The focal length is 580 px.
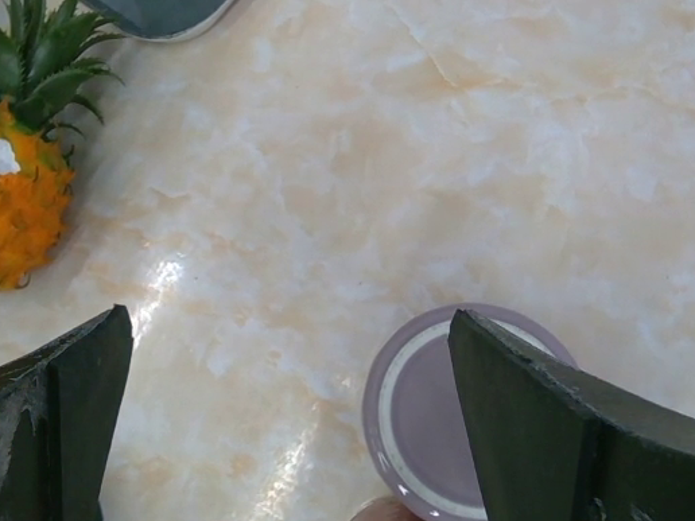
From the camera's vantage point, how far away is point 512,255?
12.26 inches

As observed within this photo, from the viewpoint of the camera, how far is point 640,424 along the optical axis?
0.082 m

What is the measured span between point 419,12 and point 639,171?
155 millimetres

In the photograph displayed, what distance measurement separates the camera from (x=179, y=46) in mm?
366

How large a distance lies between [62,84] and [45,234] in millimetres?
88

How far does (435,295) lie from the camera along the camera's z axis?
311 mm

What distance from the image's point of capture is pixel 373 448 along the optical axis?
0.217 m

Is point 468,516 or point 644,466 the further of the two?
point 468,516

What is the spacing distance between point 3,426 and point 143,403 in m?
0.248

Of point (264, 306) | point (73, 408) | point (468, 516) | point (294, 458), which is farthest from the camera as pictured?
point (264, 306)

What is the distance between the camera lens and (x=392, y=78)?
34.3cm

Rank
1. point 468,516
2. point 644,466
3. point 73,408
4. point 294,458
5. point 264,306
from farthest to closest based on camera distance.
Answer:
point 264,306
point 294,458
point 468,516
point 73,408
point 644,466

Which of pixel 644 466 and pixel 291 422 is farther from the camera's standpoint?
pixel 291 422

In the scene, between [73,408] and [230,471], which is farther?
[230,471]

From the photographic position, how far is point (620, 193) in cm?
31.3

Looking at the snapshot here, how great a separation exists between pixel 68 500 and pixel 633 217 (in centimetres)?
29.3

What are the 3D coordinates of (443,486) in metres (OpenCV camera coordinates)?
(0.033, 0.079, 0.209)

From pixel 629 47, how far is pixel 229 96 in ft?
0.760

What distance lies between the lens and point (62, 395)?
102mm

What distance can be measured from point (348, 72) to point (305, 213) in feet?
0.301

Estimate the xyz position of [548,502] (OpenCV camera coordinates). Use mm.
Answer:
(32, 38, 95)

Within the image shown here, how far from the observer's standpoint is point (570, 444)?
0.288 ft

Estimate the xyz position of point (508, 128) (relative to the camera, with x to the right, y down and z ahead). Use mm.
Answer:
(89, -73, 328)
